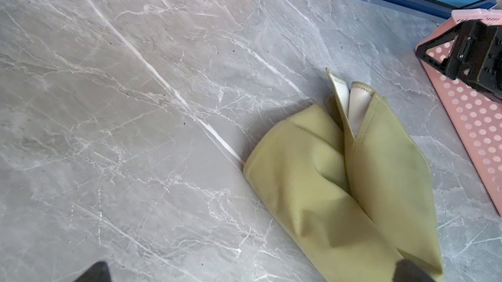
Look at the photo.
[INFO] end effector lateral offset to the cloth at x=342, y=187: Right 9.8 cm
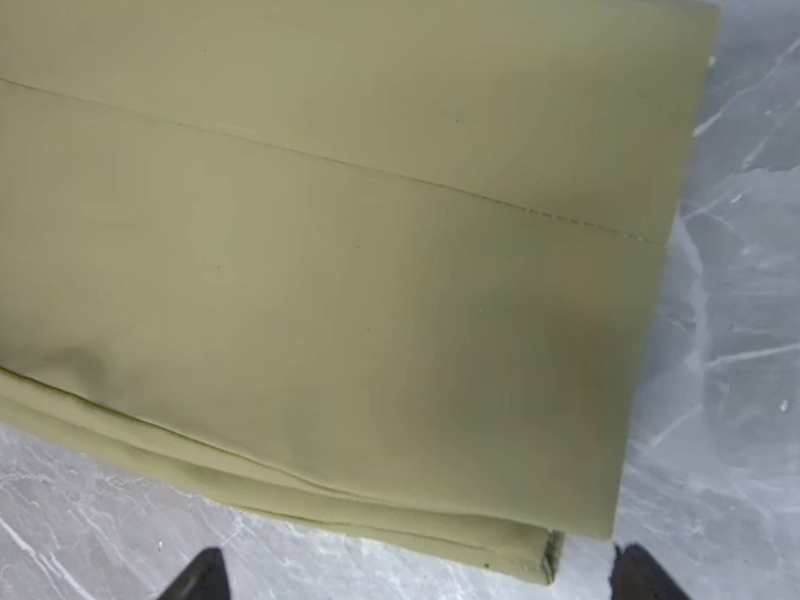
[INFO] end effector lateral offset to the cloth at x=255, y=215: Left 6.2 cm
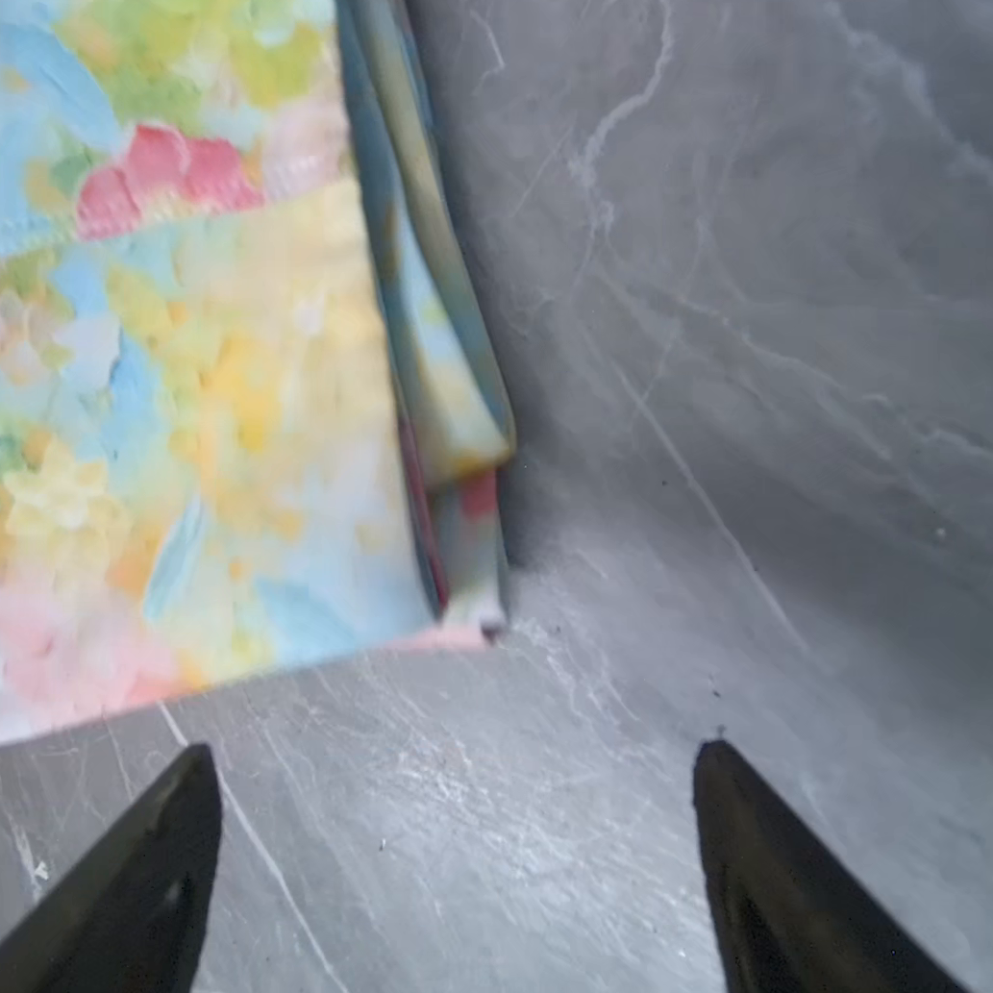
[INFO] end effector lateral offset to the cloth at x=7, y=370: Left 10.3 cm
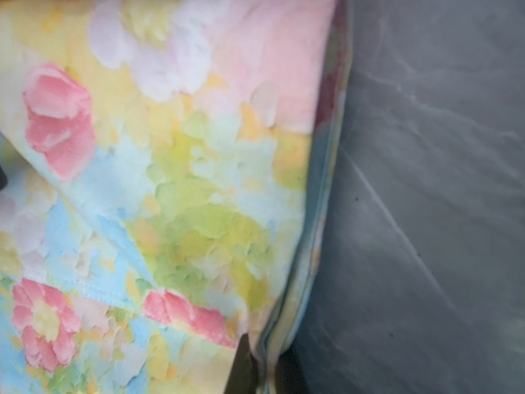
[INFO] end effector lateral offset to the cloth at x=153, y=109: Left 3.5 cm
